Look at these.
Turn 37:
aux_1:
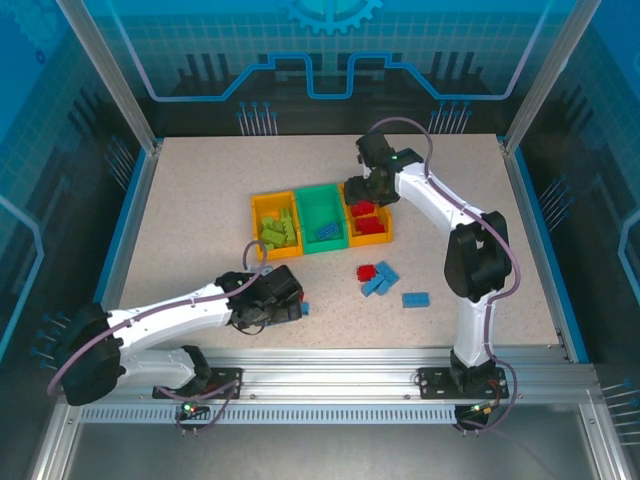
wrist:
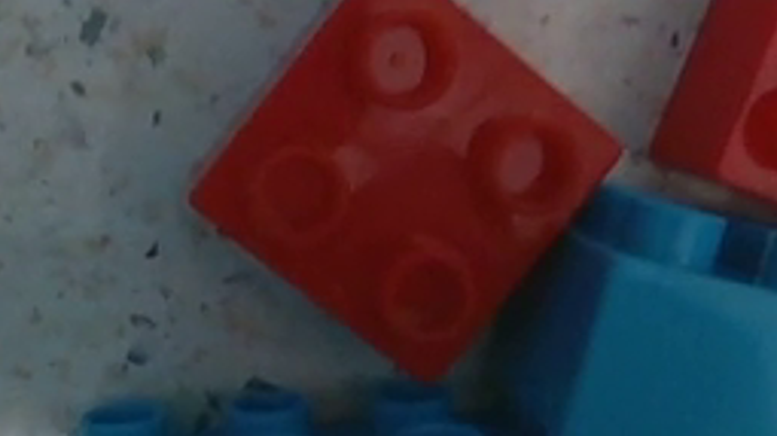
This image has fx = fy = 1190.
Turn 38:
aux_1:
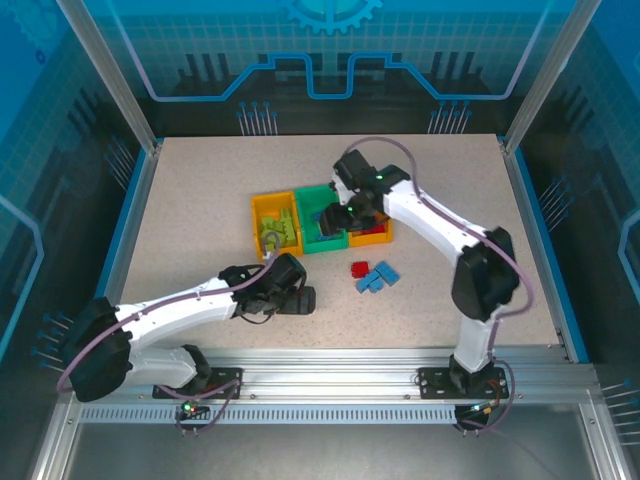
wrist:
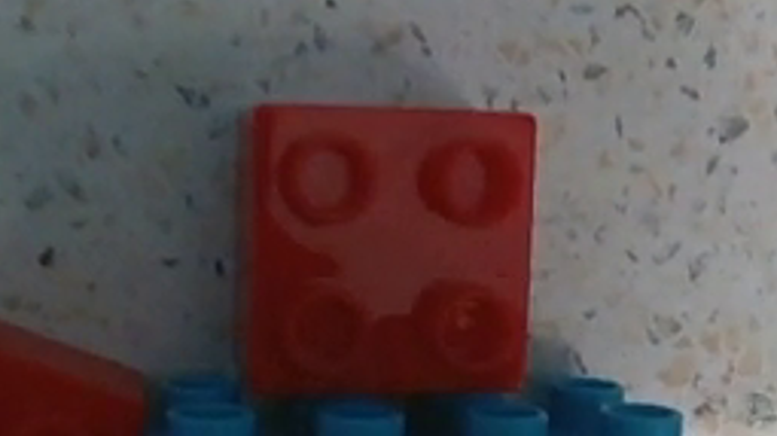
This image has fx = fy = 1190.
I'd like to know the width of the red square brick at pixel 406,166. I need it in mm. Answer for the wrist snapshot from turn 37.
31

